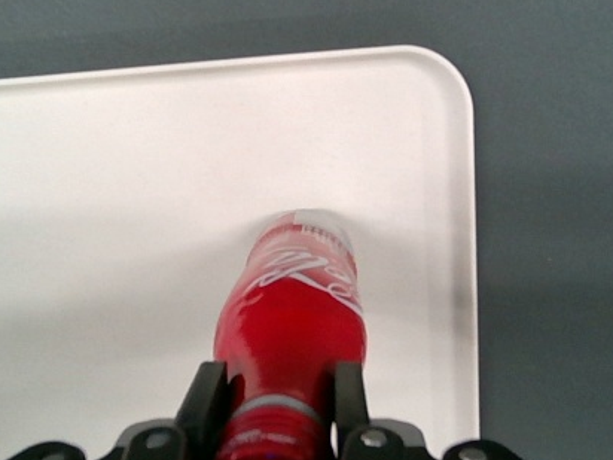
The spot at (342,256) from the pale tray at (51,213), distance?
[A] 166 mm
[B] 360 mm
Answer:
A
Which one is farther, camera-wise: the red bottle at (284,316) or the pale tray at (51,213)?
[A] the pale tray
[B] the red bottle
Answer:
A
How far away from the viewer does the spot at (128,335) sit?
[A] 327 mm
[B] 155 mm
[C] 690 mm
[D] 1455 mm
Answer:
A
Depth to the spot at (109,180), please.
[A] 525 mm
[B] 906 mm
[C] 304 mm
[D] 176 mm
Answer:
C
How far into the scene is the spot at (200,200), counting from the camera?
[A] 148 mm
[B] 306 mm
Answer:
B
